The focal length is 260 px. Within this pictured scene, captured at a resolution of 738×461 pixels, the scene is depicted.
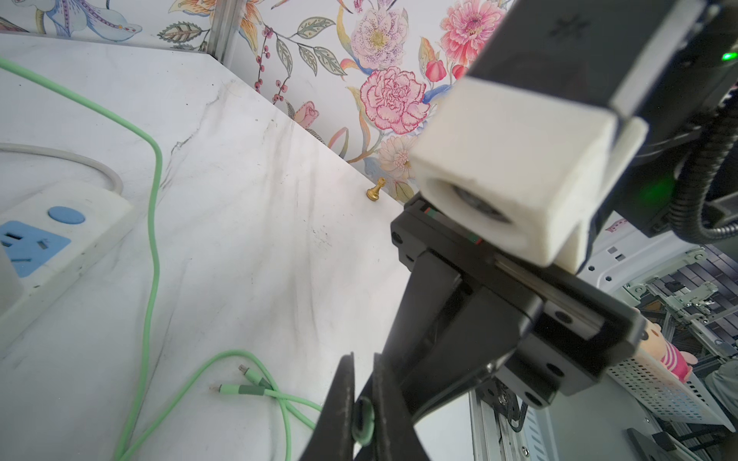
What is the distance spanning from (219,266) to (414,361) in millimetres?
234

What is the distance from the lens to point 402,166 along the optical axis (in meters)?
0.661

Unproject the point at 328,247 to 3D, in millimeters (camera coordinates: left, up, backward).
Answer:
(53, -32, -374)

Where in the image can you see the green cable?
[363,419]

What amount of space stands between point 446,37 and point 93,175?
60.0 centimetres

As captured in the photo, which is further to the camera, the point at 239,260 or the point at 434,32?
the point at 434,32

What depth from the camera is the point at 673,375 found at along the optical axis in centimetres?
53.7

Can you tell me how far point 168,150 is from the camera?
326mm

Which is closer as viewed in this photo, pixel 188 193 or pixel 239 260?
pixel 239 260

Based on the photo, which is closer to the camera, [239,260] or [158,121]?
[239,260]

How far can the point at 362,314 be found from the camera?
0.325 m

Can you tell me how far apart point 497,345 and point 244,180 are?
0.368 m

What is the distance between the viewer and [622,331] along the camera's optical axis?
0.087 meters

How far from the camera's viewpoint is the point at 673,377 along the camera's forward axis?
1.770ft

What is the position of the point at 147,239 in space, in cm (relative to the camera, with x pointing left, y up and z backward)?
(20.3, -1.4, -24.2)

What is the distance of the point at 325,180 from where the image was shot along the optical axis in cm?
49.5

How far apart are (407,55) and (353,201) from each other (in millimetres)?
325

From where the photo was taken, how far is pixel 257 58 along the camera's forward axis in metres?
0.637
